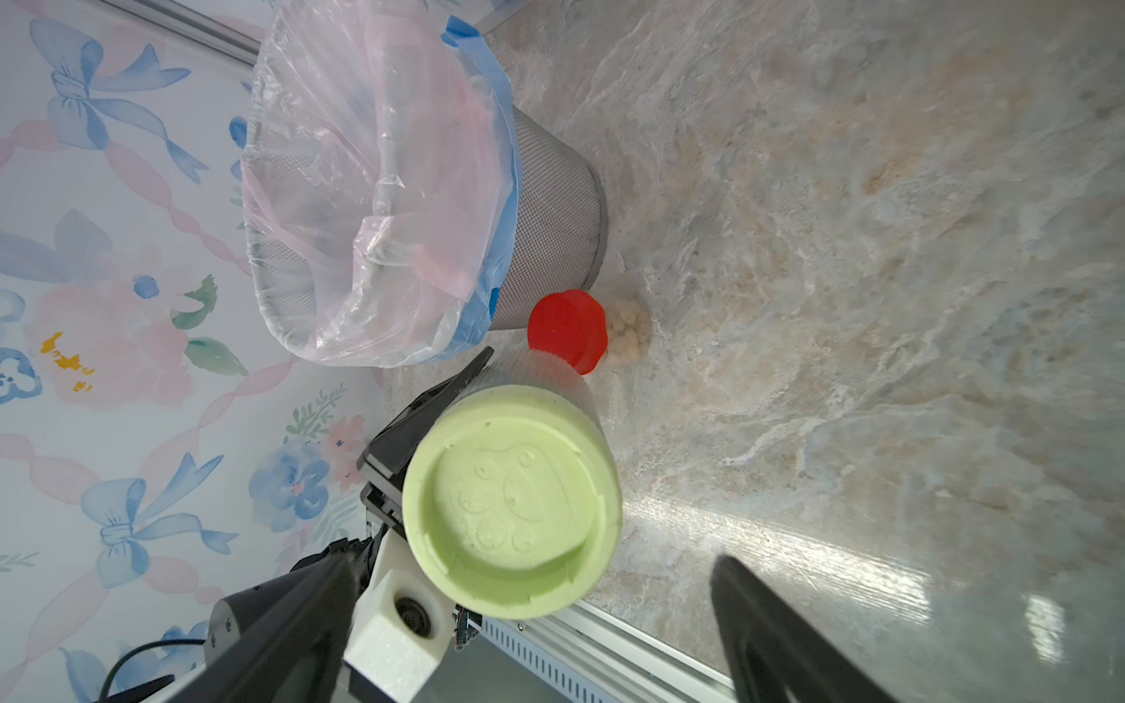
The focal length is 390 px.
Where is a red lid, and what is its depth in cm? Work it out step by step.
Pixel: (567, 328)
Opposite edges: (534, 307), (607, 346)
Size in pixels = sqrt((607 - 534)^2 + (346 - 307)^2) = 83 px
Actual size: about 7.2 cm
Depth = focal length * actual size / size in pixels = 390 * 7.2 / 83 = 33.8 cm
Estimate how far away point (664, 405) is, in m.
0.414
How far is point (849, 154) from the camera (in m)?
0.311
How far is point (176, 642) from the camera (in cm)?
59.1
